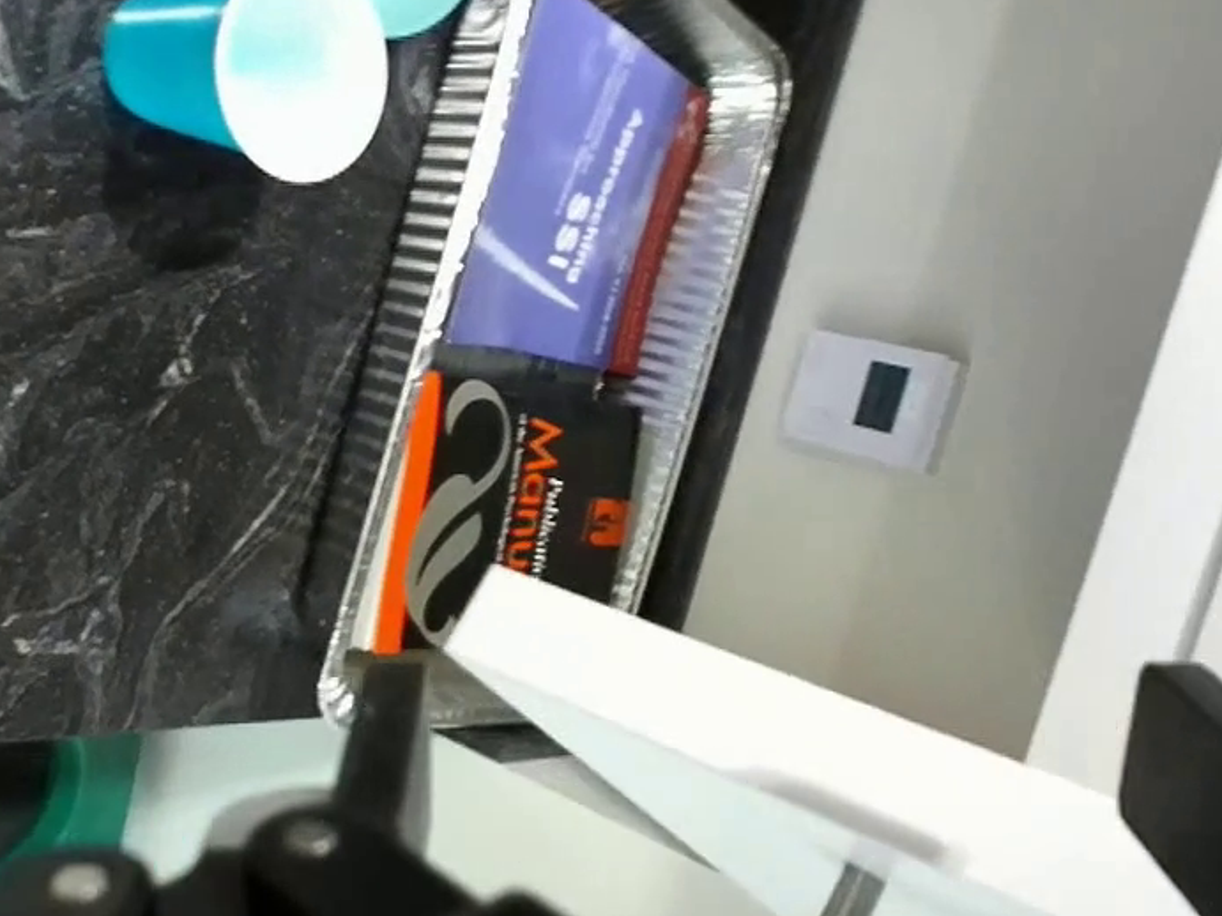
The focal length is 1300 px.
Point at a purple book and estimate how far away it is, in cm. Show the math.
Location: (596, 92)
Endpoints: (529, 352), (618, 24)
Span in the image = √((618 − 529)² + (352 − 24)²) = 340 px
Physical span ≈ 22.3 cm
Distance = focal length × physical span / span in the image = 1300 × 22.3 / 340 = 85.3 cm
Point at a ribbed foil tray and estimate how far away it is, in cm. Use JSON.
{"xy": [439, 225], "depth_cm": 80.9}
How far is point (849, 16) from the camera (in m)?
0.994
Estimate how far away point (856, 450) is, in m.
0.948
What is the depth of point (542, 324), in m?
0.926
